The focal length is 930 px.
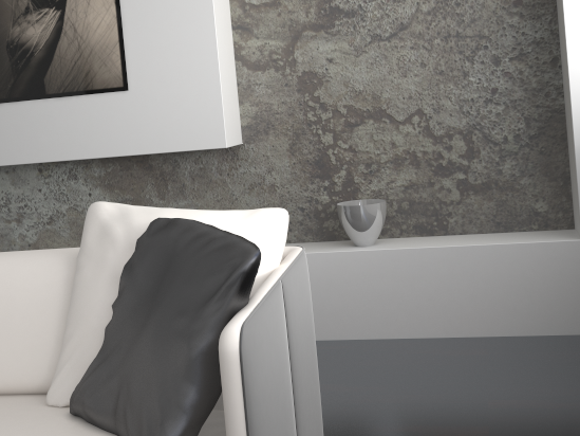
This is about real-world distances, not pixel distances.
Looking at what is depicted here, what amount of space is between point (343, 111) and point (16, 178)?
1700 mm

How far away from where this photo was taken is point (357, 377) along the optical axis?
3586mm

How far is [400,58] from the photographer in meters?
4.18

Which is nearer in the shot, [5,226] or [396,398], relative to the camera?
[396,398]

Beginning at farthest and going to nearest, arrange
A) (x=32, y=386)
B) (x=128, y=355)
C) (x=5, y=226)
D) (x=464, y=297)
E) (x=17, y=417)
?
(x=5, y=226), (x=464, y=297), (x=32, y=386), (x=17, y=417), (x=128, y=355)

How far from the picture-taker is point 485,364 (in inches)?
143

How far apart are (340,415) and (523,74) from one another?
1.78 meters

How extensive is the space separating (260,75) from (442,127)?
86 cm

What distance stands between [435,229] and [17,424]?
251 centimetres

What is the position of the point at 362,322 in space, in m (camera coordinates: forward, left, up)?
(4.10, -0.31, -0.44)

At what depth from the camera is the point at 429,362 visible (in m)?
3.70

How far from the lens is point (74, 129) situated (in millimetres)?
4240

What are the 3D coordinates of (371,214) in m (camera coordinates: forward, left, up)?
(4.06, -0.35, 0.02)

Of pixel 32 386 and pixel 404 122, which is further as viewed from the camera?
pixel 404 122

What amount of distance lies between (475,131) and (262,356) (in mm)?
2556

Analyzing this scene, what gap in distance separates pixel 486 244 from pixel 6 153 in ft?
7.30

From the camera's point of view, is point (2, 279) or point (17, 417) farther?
point (2, 279)

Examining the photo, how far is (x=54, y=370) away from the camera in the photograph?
2.37 metres

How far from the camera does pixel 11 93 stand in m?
4.27

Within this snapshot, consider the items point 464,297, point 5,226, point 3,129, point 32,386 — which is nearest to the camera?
point 32,386

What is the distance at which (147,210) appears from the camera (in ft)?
7.79

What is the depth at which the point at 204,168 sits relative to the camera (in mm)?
4436

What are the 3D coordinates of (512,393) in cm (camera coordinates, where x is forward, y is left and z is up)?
(328, -75, -59)
